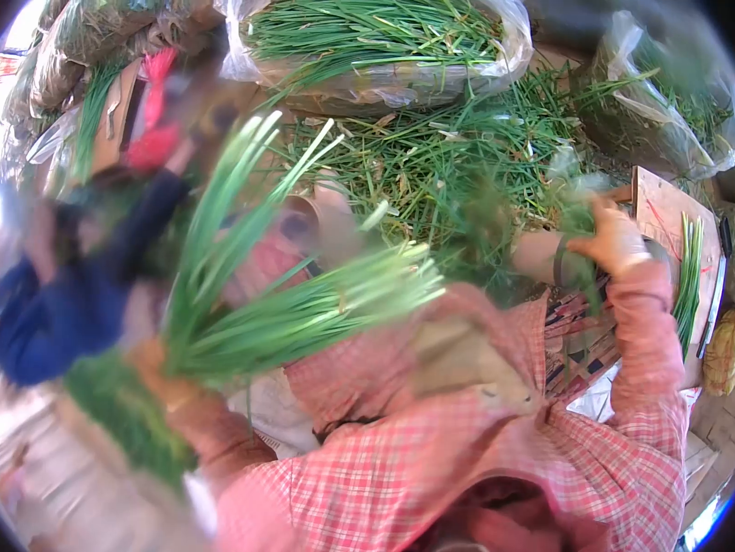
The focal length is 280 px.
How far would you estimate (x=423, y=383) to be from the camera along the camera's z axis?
28.8 centimetres

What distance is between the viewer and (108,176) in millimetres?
509

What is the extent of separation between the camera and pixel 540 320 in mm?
363

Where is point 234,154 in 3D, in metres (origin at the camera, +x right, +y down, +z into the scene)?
(-0.160, -0.146, 0.290)

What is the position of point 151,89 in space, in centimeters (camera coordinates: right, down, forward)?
(-66.1, -57.9, 53.2)

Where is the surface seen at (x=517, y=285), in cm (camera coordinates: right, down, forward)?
(37.8, 2.4, 64.0)

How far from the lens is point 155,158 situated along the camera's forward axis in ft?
1.907

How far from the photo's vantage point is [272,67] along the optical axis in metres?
0.411

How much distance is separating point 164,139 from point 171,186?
0.149 m

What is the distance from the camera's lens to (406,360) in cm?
33.0

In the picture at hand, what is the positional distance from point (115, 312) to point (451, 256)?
892mm

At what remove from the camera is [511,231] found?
0.535m

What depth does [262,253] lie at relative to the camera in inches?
11.44

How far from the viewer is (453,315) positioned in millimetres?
376
